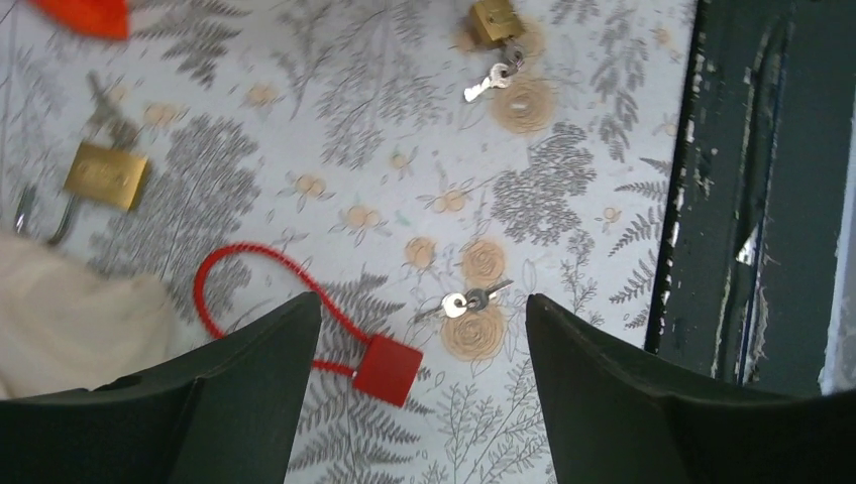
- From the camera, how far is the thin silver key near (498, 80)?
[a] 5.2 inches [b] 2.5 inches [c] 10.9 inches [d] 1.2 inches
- [c] 10.9 inches
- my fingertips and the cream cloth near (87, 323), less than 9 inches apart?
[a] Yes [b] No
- [a] Yes
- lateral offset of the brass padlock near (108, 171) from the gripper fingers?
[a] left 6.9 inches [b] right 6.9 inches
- [a] left 6.9 inches
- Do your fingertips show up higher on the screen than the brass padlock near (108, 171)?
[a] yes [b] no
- [b] no
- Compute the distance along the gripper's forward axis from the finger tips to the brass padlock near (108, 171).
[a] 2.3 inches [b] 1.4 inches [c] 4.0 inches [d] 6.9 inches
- [c] 4.0 inches
